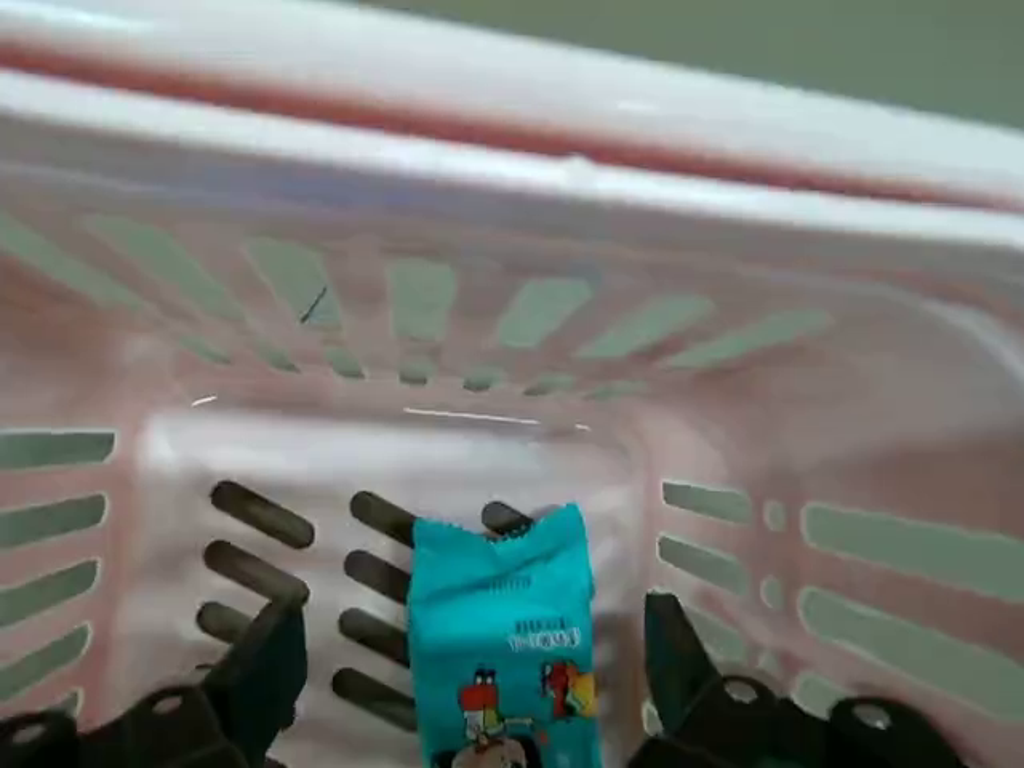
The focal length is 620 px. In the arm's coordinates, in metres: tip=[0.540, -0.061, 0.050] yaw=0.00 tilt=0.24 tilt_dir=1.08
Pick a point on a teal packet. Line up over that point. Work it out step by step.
Teal packet: pixel (501, 637)
Going straight down, the gripper lands at: (477, 591)
Gap right in the image ≈ 0.006 m
Gap up in the image ≈ -0.012 m
Image right, in the arm's axes = (cos(yaw), sin(yaw)) = (cos(0.00), sin(0.00)) = (1.000, 0.000)
Image up, in the arm's axes = (-sin(yaw), cos(yaw)) = (0.000, 1.000)
Move = gap right × image right + gap up × image up = 0.006 × (1.000, 0.000) + (-0.012) × (0.000, 1.000) = (0.006, -0.012) m
Target = tip + move = (0.540, -0.061) + (0.006, -0.012) = (0.546, -0.073) m
Distance to move = √(0.006² + (-0.012)²) = 0.013 m
Lined up before moving (within 0.02 m)? 0.013 < 0.02, so yes
